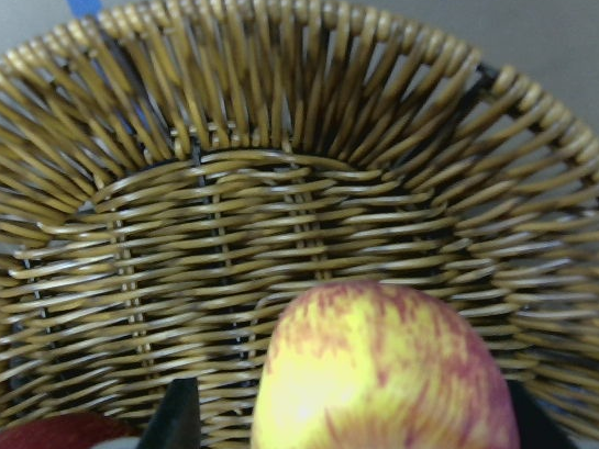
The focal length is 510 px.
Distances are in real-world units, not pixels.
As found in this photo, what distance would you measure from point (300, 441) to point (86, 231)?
9.9 centimetres

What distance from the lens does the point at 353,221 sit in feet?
0.52

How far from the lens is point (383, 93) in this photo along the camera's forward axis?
13.3cm

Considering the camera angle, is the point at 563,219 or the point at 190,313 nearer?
the point at 563,219

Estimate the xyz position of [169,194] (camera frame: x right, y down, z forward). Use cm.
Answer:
(-4.0, -0.9, 15.7)

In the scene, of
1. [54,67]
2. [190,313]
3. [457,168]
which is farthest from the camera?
[190,313]

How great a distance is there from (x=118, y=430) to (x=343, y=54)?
0.13 metres

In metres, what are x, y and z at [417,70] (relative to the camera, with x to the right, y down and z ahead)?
(0.028, -0.037, 0.122)

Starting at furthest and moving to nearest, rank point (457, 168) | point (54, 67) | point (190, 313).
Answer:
point (190, 313), point (457, 168), point (54, 67)

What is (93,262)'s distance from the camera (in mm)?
163

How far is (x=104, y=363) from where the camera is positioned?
170mm

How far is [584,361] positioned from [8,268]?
181mm

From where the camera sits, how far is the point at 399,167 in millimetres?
150

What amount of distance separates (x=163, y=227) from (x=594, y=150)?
12.1 centimetres

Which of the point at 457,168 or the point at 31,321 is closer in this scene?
the point at 457,168

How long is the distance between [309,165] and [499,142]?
0.05 metres

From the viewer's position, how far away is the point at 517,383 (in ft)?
0.48

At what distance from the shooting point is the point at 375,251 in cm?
16.0

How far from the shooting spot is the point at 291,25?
11.7 cm

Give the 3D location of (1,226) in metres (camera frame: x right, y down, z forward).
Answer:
(-0.089, 0.001, 0.151)

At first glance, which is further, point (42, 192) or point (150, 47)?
point (42, 192)

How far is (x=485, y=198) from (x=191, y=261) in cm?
9.0

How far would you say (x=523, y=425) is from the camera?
0.12 m
